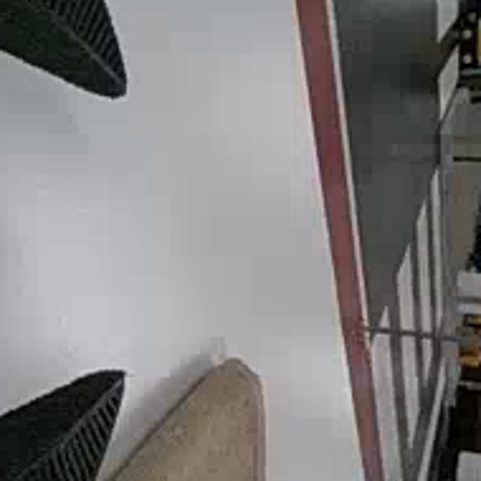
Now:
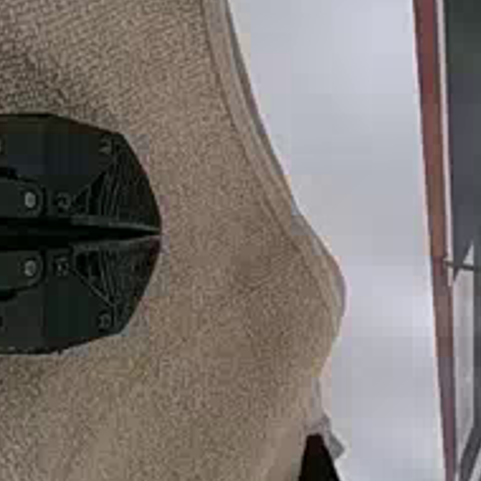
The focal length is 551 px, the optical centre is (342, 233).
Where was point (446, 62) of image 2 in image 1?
[348, 137]
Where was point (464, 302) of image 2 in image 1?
[382, 364]
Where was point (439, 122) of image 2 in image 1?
[345, 194]
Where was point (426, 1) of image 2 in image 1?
[326, 84]
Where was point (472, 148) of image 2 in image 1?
[378, 214]
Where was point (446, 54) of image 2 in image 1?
[348, 130]
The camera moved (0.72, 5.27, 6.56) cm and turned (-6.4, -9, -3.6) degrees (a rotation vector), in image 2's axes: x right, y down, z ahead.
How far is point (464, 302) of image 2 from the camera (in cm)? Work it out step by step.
Match in image 1: (382, 364)
Lens distortion: small
Corrected for the turn = (382, 364) rotated by (6.4, 9, 3.6) degrees = (463, 308)
Disparity in y = 308 - 302 = 6 px, too small to triangulate
Depth ≈ 438.1 cm
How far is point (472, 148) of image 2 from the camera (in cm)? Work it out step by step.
Match in image 1: (378, 214)
Lens distortion: small
Corrected for the turn = (378, 214) rotated by (6.4, 9, 3.6) degrees = (471, 156)
Disparity in y = 156 - 148 = 8 px, too small to triangulate
Depth ≈ 391.2 cm
